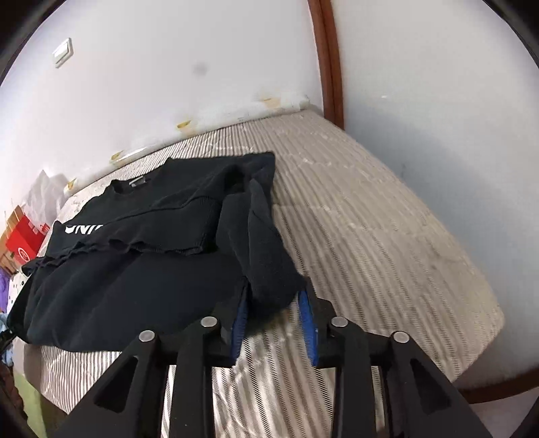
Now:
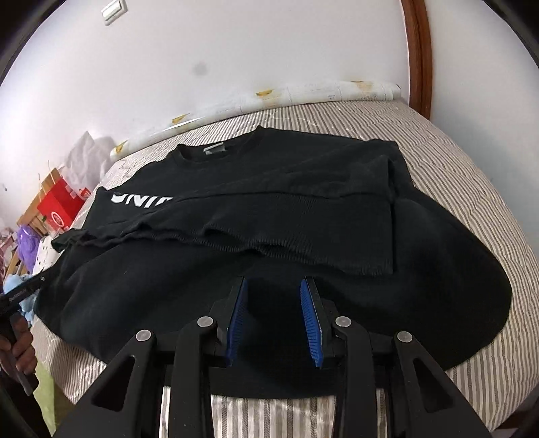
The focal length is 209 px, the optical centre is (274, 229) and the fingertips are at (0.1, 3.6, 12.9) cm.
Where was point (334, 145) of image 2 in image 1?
[219, 166]
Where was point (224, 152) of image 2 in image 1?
[144, 183]
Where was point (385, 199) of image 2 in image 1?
[216, 202]
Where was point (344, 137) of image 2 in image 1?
[234, 156]
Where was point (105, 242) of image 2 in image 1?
[59, 260]
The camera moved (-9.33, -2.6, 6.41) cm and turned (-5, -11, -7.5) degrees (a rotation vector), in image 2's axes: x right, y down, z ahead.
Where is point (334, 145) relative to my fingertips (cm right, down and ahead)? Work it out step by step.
In image 1: (219, 166)
Lens distortion: too large to triangulate
Depth by eye ~ 26.9 cm
Right of the camera ~ 8.6 cm
Down from the camera ~ -11.8 cm
From the fingertips = (right, down, depth) - fingertips = (8.6, -11.8, 26.9) - (0.1, 3.6, 12.9) = (8.5, -15.4, 14.0) cm
Would closing now pinch that exact spot? no
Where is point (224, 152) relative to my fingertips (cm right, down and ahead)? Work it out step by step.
In image 1: (144, 183)
Lens distortion: too large to triangulate
Depth by eye ~ 31.7 cm
Right of the camera ~ -8.1 cm
Down from the camera ~ -12.6 cm
From the fingertips = (right, down, depth) - fingertips = (-8.1, -12.6, 31.7) - (0.1, 3.6, 12.9) = (-8.2, -16.2, 18.8) cm
Would closing now pinch that exact spot? no
